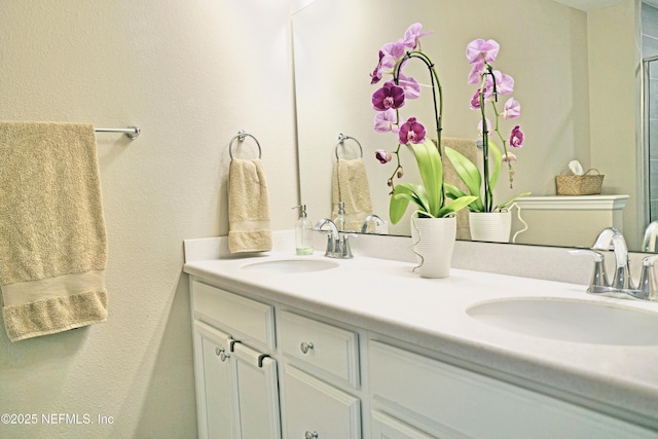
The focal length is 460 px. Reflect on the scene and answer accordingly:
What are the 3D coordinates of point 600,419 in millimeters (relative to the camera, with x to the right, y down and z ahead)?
(357, 263, 606)

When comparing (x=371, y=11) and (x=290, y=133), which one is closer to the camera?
(x=371, y=11)

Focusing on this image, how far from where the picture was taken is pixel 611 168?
3.59 feet

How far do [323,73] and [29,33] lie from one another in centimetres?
107

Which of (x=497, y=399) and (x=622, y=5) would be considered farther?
(x=622, y=5)

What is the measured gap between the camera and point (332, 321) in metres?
1.08

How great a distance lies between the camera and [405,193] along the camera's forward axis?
1.39 metres

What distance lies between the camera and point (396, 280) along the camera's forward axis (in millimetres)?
1289

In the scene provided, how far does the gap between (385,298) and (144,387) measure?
1156mm

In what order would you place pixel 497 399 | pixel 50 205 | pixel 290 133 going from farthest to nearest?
pixel 290 133
pixel 50 205
pixel 497 399

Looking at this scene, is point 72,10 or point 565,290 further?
point 72,10

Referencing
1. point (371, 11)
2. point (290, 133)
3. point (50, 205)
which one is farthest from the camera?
point (290, 133)

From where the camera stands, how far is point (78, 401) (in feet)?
5.24

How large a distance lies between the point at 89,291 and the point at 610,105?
5.28 feet

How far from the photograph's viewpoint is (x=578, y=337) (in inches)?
37.9

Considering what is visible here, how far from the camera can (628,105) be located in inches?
41.5

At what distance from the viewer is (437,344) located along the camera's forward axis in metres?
0.79

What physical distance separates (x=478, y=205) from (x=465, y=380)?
2.33ft

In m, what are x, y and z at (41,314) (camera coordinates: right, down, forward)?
(-0.90, 0.30, 1.45)

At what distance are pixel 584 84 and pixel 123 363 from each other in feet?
5.62

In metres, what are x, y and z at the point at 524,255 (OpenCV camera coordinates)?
(0.53, 0.10, 1.25)

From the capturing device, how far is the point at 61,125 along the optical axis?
1498 millimetres

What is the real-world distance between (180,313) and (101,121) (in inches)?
30.3
